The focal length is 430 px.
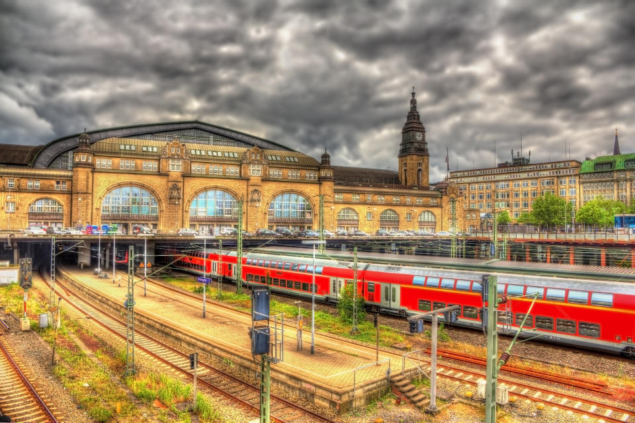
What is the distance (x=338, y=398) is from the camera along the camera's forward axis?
17047 mm

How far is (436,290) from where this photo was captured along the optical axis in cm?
2869

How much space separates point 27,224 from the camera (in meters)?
72.6

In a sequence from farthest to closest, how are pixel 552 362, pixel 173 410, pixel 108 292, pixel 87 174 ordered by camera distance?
1. pixel 87 174
2. pixel 108 292
3. pixel 552 362
4. pixel 173 410

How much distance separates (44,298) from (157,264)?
100 feet

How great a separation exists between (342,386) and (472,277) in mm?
13317

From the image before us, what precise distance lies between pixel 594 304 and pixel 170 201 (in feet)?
232

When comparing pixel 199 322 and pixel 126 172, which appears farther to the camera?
pixel 126 172

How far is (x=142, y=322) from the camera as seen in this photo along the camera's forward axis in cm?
3130

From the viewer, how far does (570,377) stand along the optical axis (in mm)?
20531

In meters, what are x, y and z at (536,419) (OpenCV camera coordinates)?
(8.46, 8.05, 16.67)

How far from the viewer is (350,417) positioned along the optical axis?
16.8m

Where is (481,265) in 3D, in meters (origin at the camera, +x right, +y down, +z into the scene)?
(12.50, 4.12, 32.91)

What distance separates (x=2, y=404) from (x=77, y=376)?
3.30 meters

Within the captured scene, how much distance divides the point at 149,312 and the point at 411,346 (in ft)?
65.2

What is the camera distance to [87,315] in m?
34.3

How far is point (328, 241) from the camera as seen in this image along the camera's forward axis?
78062 mm

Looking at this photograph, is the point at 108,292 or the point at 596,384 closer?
the point at 596,384

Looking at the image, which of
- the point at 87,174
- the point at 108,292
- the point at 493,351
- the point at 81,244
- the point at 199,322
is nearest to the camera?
the point at 493,351

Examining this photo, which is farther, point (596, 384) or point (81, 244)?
point (81, 244)

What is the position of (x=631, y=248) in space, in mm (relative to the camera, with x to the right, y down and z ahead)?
(43388, 5075, 59562)

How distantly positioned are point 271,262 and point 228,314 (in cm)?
1042

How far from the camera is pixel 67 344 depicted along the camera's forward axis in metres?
26.2
